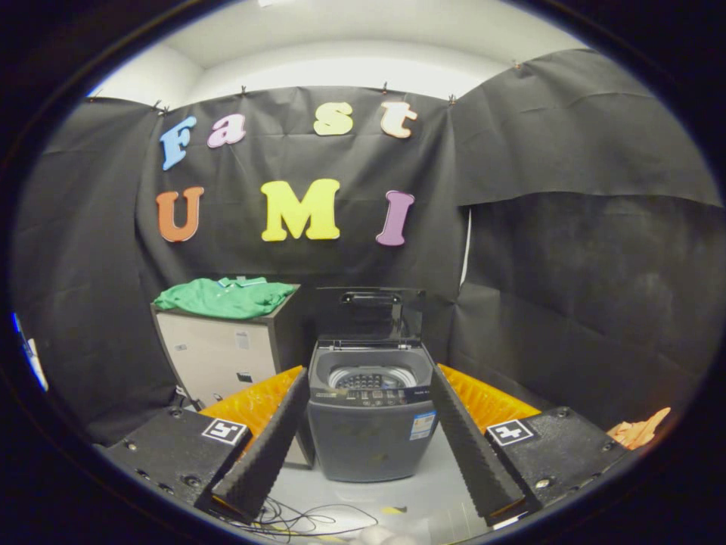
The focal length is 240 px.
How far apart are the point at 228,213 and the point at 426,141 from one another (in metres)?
1.04

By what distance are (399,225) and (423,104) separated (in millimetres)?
814

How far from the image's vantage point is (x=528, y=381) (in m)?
0.64

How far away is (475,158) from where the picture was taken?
34.06 inches

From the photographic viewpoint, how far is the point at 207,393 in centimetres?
52.8

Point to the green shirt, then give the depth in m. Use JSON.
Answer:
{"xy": [224, 297], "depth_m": 0.564}

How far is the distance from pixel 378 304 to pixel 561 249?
0.63 m

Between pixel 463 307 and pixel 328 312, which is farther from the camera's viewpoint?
pixel 463 307

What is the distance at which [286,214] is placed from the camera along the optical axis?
1028 millimetres

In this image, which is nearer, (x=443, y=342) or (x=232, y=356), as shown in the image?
(x=232, y=356)

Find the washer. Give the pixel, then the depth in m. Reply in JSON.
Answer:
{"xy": [370, 412], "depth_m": 0.487}

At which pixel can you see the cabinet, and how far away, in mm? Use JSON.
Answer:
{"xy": [217, 355], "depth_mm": 506}

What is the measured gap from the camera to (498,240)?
0.87 meters

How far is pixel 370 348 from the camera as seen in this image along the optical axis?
781 mm

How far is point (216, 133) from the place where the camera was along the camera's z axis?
0.88 metres

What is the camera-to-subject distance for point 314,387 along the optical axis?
0.57 metres

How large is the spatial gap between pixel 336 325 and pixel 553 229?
0.80 m

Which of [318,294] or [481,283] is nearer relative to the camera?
[318,294]

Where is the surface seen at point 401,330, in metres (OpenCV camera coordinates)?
(0.129, 0.222, 0.789)

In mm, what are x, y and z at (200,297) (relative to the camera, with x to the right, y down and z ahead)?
(-429, 72, 535)
